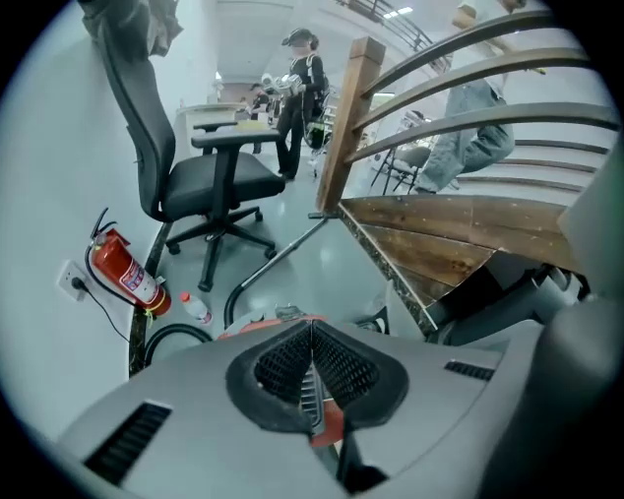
In this photo, of the spot at (273, 168) and the spot at (308, 260), the more distant one is the spot at (273, 168).
The spot at (199, 290) is at a depth of 0.64 m.
For the spot at (225, 287) versus the spot at (348, 171), closer to the camera is the spot at (225, 287).
The Euclidean distance from the spot at (308, 260) to the spot at (273, 168) measures 1.56 m.
As far as I can tell, the spot at (345, 211) is 1.20 m from the camera.
Looking through the camera, the spot at (284, 225) is about 1.10 m away.
